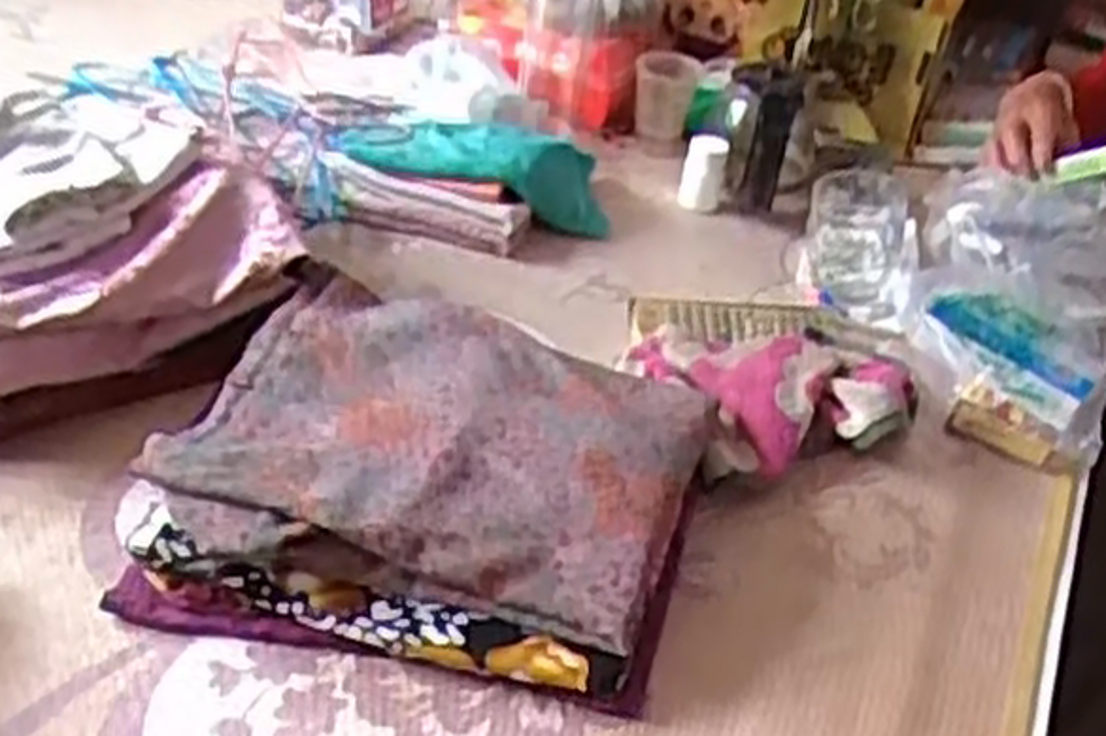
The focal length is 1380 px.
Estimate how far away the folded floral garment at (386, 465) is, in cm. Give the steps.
Edge pixels: (147, 439), (664, 568)
Actual size ≈ 35.3 cm
Size in pixels = √((664 − 147)² + (568 − 439)²) = 533 px
Distance from the camera = focal length × actual size ÷ size in pixels = 1380 × 35.3 ÷ 533 = 91.4 cm
